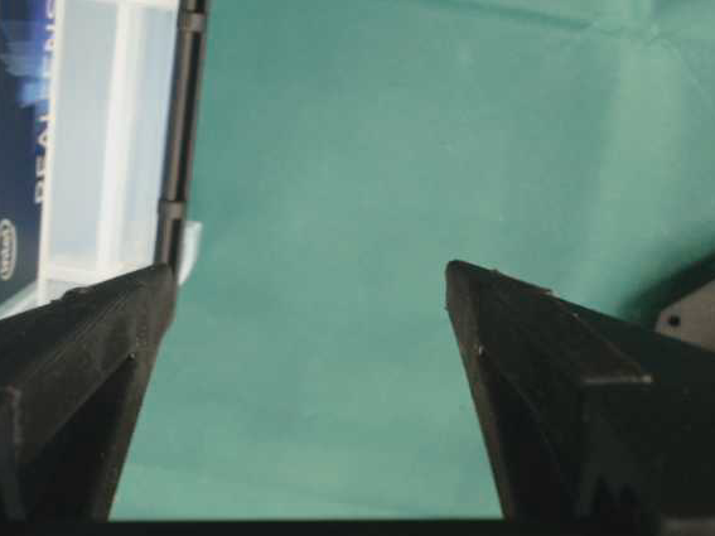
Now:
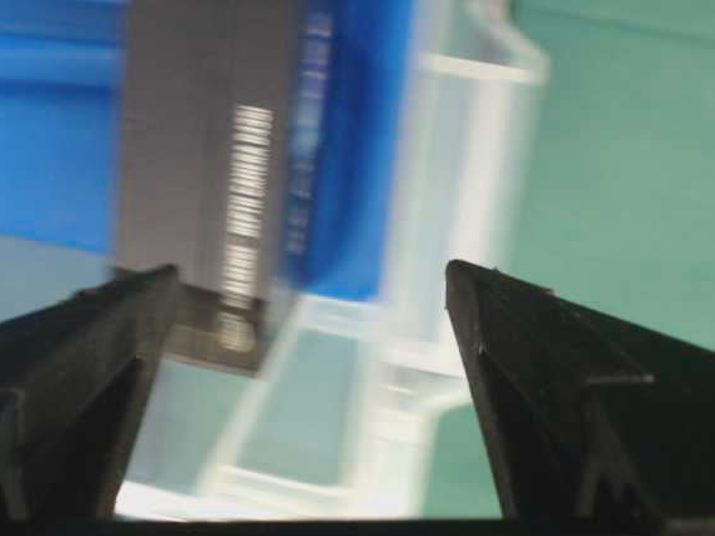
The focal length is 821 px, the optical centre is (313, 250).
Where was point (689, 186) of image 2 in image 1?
[444, 141]
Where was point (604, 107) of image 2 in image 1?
[361, 68]
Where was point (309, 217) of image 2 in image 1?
hidden
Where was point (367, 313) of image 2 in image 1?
hidden
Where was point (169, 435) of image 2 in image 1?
out of view
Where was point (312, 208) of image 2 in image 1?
hidden
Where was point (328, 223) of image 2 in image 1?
hidden
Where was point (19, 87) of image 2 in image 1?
out of view
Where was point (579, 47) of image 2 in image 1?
[334, 10]
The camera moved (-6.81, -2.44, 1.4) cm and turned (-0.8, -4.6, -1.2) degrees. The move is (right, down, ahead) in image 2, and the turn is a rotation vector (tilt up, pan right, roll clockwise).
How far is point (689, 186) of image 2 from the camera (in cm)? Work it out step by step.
In image 1: (444, 141)
Lens distortion: small
Without the rotation = (444, 141) rotated by (0.8, 4.6, 1.2) degrees = (515, 131)
Disparity in x = 515 - 689 = -174 px
Pixels from centre = 515 - 313 = 202 px
Depth = (focal length × move right - pixels from centre × move ahead) / disparity = (821 × (-6.81) - 202 × 1.4) / (-174) = (-5591.01 - 282.8) / (-174) = -5873.81 / (-174) = 33.8 cm
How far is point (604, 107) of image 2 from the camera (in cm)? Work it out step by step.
In image 1: (361, 68)
Lens distortion: small
Without the rotation = (361, 68) rotated by (0.8, 4.6, 1.2) degrees = (432, 56)
Disparity in x = 432 - 604 = -172 px
Pixels from centre = 432 - 313 = 119 px
Depth = (focal length × move right - pixels from centre × move ahead) / disparity = (821 × (-6.81) - 119 × 1.4) / (-172) = (-5591.01 - 166.6) / (-172) = -5757.61 / (-172) = 33.5 cm
